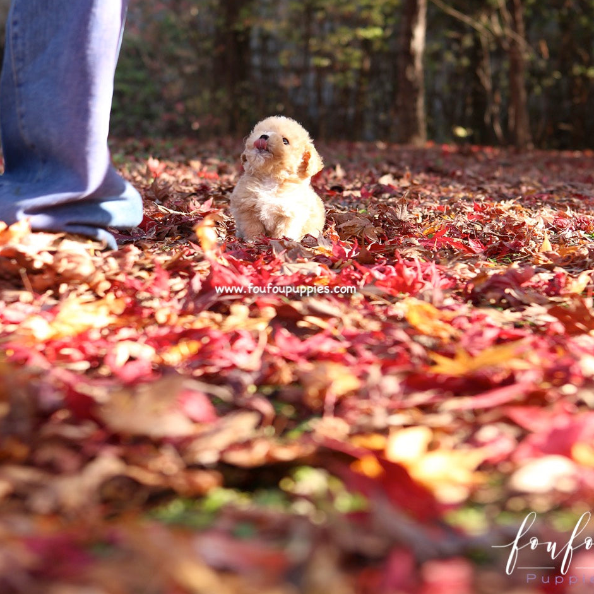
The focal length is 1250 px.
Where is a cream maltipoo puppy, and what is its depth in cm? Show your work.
Location: (278, 184)
Edges: (276, 237), (281, 115)
Apparent span = √((281 - 276)² + (237 - 115)²) = 122 px
Actual span ≈ 16.6 cm
Depth = focal length × actual span / apparent span = 1250 × 16.6 / 122 = 170.1 cm
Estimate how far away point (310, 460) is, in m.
1.036
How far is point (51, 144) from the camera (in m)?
1.475
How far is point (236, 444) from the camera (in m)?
1.047
